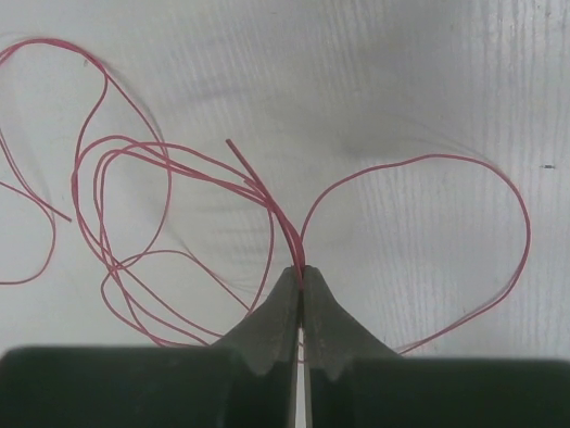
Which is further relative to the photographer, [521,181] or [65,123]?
[65,123]

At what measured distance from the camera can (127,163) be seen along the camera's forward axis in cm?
24.1

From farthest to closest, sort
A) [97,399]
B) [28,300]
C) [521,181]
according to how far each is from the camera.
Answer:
[28,300]
[521,181]
[97,399]

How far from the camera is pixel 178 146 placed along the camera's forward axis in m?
0.227

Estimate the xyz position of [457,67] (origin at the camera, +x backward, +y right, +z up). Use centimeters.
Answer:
(-17.6, 7.3, 6.2)

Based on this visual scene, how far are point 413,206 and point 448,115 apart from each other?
1.85 inches

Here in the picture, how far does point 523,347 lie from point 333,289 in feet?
0.363

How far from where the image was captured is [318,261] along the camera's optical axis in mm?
235

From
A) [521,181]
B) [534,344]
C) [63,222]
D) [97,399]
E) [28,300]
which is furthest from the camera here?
[28,300]

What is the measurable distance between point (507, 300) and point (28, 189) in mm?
290

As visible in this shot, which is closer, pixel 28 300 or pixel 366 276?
pixel 366 276

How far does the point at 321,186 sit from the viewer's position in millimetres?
216

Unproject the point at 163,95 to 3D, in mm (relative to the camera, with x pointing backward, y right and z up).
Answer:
(-218, -61, 60)

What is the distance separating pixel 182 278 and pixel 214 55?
0.136m

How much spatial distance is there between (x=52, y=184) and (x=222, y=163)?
115mm

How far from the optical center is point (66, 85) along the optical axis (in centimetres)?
23.0

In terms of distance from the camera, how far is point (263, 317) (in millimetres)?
96

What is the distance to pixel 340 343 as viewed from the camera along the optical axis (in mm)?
80

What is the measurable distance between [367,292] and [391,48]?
12.9 cm

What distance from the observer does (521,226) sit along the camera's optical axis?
198mm

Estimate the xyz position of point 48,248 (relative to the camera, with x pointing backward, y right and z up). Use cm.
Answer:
(-28.7, -15.8, -2.3)

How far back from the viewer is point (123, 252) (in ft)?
0.889

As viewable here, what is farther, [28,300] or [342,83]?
[28,300]
